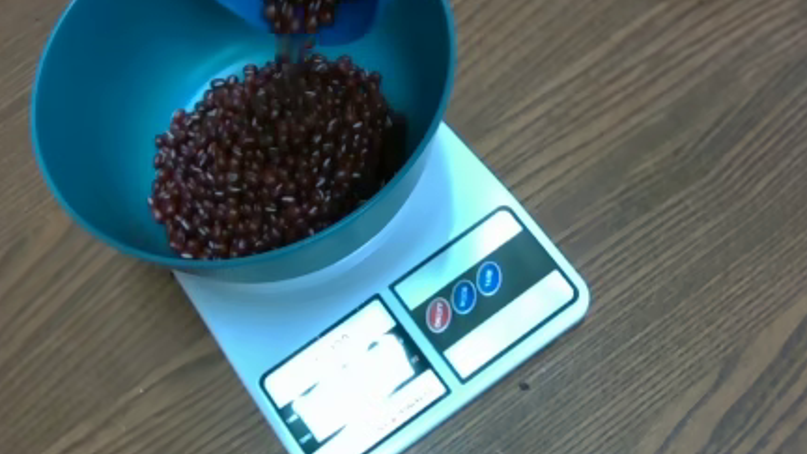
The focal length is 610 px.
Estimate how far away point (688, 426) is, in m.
0.262
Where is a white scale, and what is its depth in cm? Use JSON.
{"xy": [374, 340], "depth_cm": 27.4}
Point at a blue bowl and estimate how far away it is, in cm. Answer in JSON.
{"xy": [146, 40], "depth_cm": 27.8}
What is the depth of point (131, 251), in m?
0.208
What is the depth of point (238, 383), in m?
0.296
